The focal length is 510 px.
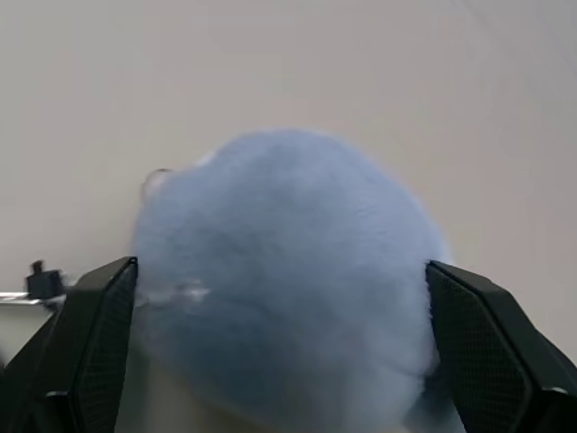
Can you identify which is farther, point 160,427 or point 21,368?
point 160,427

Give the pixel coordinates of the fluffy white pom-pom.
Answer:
(286, 277)

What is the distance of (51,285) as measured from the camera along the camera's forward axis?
140 mm

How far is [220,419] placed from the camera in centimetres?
14.7

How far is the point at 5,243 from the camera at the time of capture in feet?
0.476

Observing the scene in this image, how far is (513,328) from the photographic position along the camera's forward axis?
0.317ft

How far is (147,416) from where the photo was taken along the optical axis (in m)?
0.143

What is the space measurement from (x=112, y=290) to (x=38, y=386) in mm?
29

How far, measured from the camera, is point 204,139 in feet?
0.590

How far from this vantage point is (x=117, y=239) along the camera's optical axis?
158 millimetres

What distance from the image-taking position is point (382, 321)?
13.5 cm

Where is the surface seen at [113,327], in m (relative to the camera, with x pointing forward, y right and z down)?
(0.102, -0.036, 0.023)

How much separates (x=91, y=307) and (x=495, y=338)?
77 mm

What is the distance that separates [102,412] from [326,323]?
0.063 m

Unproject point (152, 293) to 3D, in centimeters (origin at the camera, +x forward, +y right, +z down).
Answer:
(13.8, -3.7, 2.1)

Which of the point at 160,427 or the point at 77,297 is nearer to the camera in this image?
the point at 77,297

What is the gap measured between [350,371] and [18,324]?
9.3 centimetres
